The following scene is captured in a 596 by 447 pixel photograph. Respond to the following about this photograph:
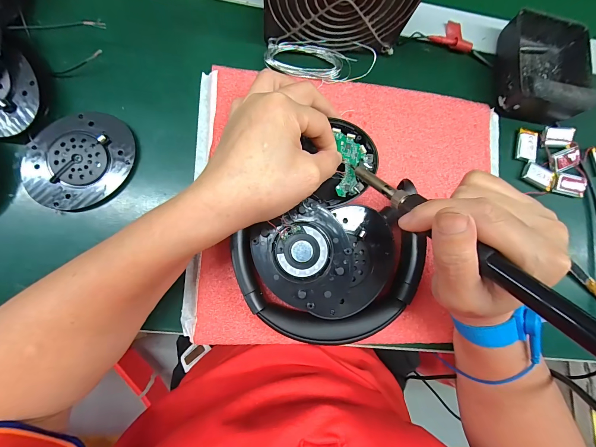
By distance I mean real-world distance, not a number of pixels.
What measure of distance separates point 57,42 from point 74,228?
15.9 centimetres

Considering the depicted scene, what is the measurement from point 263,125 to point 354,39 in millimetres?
155

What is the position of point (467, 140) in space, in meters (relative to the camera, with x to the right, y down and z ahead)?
(0.161, -0.079, 0.266)

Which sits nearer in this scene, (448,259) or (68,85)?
(448,259)

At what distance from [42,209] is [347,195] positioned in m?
0.242

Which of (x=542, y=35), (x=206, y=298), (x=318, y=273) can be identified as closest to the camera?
(x=318, y=273)

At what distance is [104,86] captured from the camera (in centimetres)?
23.9

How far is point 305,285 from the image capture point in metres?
0.204

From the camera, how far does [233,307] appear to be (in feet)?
0.747

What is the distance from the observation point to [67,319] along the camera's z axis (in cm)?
15.9

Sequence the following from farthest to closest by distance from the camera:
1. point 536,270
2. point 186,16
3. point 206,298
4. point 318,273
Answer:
1. point 186,16
2. point 206,298
3. point 318,273
4. point 536,270

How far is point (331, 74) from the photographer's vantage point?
25.3 centimetres

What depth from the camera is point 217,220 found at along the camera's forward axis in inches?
6.34

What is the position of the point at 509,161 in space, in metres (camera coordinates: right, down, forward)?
(0.211, -0.062, 0.280)

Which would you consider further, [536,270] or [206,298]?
[206,298]

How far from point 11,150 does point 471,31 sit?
0.436m

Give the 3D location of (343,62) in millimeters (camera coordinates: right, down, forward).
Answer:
(42, -149, 259)

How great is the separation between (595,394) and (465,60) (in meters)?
0.517

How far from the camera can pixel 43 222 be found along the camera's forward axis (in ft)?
0.724

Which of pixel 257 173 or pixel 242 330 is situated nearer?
pixel 257 173

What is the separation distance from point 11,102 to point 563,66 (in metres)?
0.501

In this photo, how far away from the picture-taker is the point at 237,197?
15.9cm

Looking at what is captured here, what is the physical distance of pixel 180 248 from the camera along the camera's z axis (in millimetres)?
161
